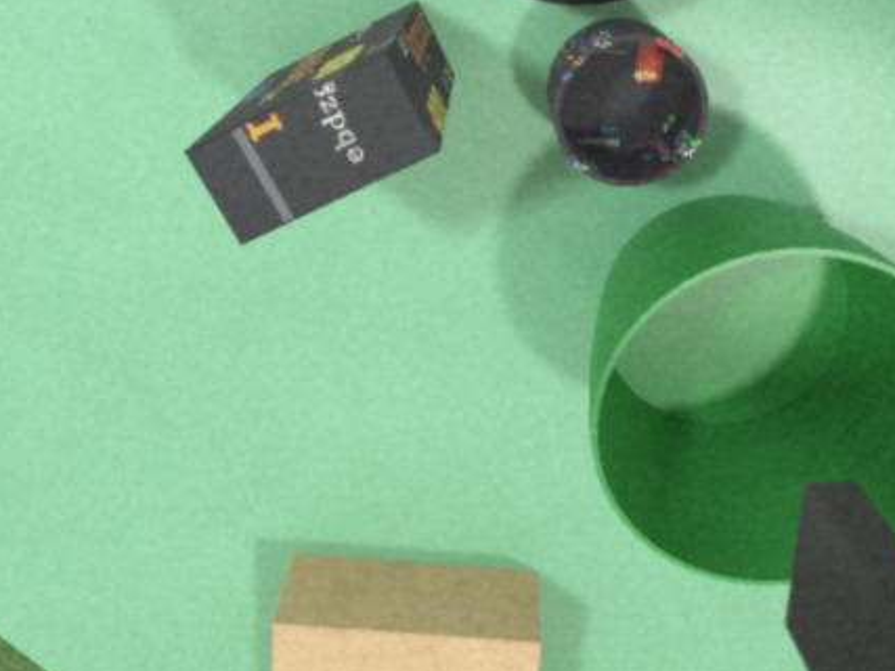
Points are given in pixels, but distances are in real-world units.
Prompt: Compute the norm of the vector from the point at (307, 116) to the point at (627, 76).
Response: 12.2 cm

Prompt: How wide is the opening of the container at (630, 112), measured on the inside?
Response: 4.0 cm

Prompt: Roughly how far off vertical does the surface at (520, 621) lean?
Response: 0°

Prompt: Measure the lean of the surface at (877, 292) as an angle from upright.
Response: 9°

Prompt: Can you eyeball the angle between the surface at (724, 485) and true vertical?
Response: 8°

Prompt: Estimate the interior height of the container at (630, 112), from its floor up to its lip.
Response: 2.9 cm

